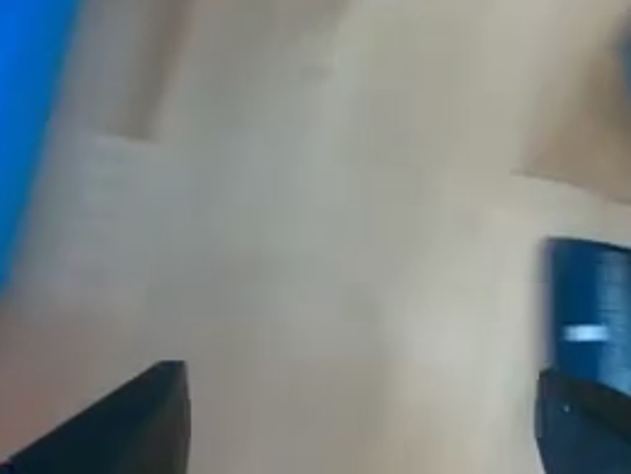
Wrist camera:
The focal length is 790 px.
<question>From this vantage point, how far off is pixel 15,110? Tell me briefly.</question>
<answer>14.9 centimeters, roughly.</answer>
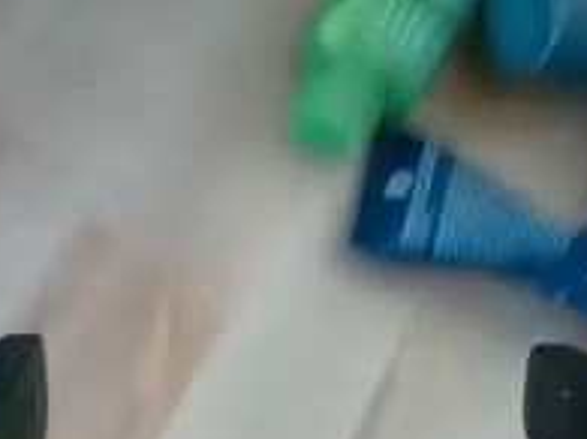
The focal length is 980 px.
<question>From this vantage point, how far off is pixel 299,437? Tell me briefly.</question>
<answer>24.8 centimeters, roughly.</answer>
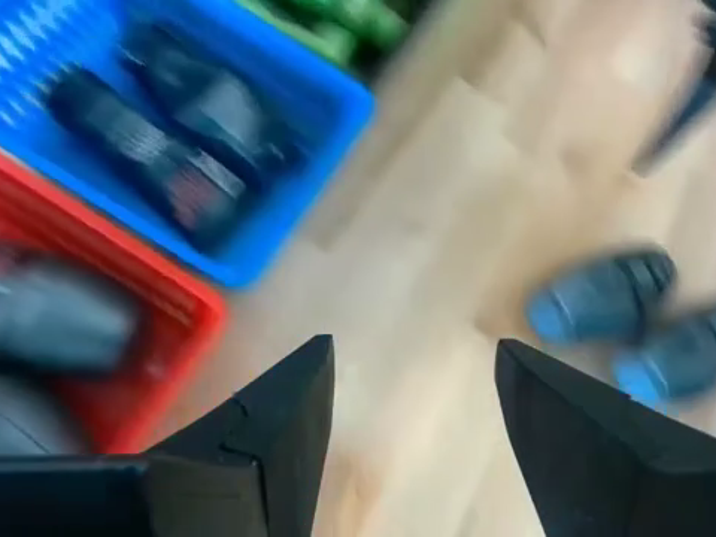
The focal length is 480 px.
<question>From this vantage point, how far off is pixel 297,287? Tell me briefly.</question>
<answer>25.3 centimeters, roughly.</answer>
